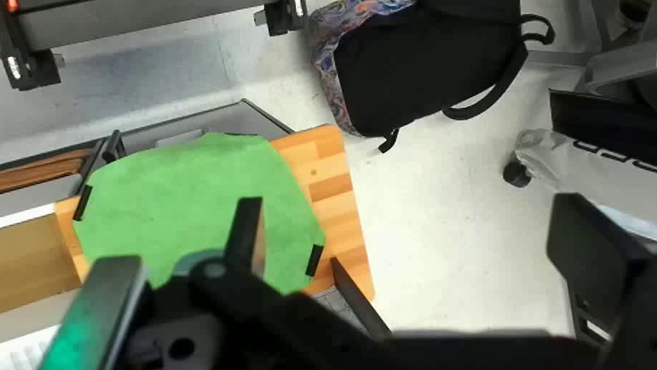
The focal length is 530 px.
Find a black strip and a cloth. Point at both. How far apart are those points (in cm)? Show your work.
Black strip: at (88, 189), depth ≈ 65.3 cm
Cloth: at (162, 203), depth ≈ 68.4 cm
Offset across the image ≈ 8.5 cm
Depth offset = 68.4 - 65.3 = 3.1 cm
Straight-line distance = √(offset across the image² + depth offset²) = √(8.5² + 3.1²) = 9.0 cm
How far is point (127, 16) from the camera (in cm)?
51.4
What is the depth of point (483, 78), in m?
1.166
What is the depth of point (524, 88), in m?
1.414
